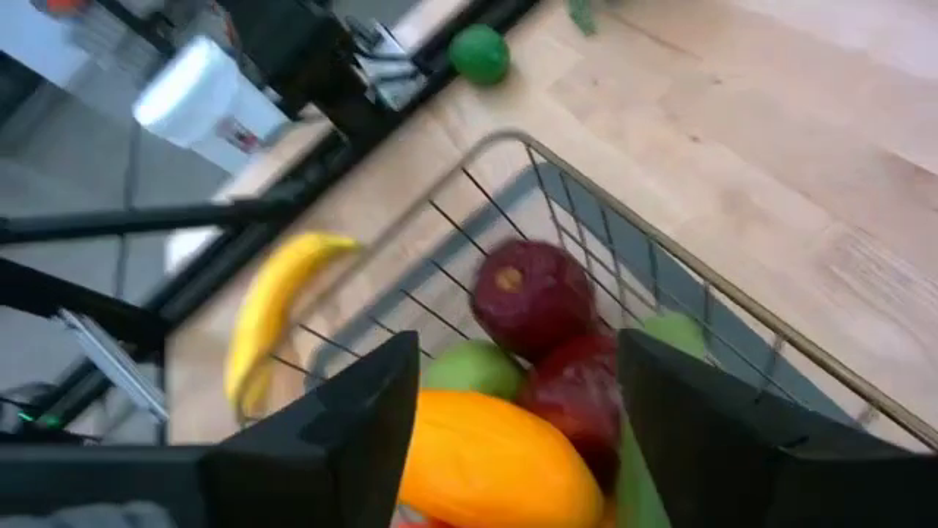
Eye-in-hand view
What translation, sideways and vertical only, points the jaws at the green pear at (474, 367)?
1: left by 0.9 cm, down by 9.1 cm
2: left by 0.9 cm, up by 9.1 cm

1

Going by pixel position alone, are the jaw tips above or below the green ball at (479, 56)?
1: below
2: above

1

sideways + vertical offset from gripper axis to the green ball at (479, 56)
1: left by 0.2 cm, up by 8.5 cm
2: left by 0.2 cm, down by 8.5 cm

1

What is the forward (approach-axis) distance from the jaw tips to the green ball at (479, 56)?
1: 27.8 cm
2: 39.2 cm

2

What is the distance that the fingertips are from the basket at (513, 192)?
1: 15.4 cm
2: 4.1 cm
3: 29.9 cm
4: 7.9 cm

3

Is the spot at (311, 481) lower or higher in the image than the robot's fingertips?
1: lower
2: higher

1

